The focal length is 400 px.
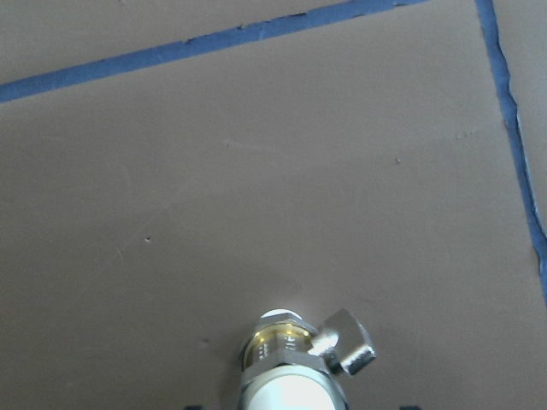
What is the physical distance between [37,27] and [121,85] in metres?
0.056

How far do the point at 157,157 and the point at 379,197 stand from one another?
12.5cm

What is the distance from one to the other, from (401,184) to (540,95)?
0.308ft

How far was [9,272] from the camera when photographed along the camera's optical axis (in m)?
0.218

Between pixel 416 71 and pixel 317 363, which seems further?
pixel 416 71

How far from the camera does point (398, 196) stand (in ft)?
0.728

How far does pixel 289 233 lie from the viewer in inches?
8.70

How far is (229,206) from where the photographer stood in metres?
0.220

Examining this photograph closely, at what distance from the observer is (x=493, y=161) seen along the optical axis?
0.223 metres

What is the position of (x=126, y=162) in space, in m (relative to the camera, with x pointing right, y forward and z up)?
(-0.081, 0.219, 0.025)

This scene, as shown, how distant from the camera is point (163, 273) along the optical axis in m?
0.220

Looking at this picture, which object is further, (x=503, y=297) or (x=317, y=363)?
(x=503, y=297)

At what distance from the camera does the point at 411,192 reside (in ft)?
0.729

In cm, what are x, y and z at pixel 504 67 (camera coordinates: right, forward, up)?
(12.9, 22.2, 7.9)

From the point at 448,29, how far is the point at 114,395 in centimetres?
27.6

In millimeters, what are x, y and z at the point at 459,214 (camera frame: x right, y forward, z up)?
(104, 223, -4)

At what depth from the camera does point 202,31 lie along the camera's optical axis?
219 millimetres

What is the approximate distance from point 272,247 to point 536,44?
0.614 ft

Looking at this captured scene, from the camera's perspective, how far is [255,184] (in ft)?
0.723

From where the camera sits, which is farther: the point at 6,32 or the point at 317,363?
the point at 6,32

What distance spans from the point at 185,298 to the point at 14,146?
0.125 meters
